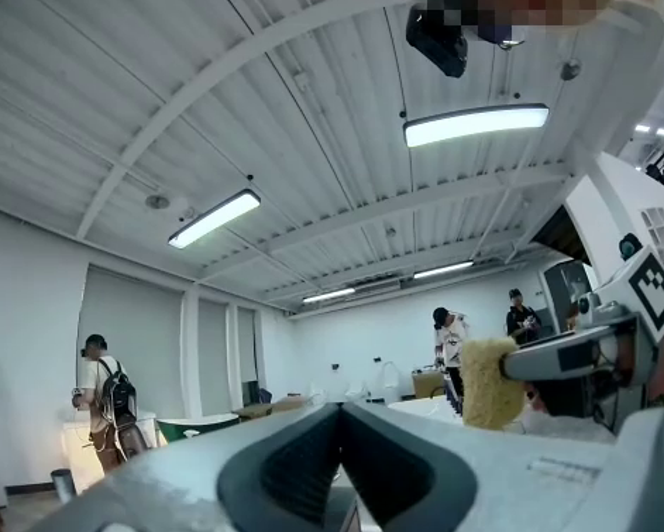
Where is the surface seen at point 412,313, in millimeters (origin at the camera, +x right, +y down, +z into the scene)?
(1758, 1023, 4363)

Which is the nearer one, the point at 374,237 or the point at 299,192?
the point at 299,192

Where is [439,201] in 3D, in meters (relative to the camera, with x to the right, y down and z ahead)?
(1.157, -0.728, 2.156)

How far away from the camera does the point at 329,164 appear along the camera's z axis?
1.836 m

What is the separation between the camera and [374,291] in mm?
4543

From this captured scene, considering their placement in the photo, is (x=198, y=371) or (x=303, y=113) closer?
(x=303, y=113)

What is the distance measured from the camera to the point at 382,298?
14.854 ft

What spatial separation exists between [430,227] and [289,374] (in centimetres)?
426.6

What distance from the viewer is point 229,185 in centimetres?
184.7

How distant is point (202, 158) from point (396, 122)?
1572 mm

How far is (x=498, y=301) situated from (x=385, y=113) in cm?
436.4

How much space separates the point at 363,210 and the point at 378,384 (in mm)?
3711

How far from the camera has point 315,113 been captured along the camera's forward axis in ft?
4.560

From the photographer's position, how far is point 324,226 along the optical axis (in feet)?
8.190

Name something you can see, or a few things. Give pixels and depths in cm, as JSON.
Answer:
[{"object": "scrubber", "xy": [489, 384], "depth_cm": 14.5}]

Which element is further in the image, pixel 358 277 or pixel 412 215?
pixel 358 277

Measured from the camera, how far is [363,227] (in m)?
2.829

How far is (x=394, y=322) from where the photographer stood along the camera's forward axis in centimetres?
444.5
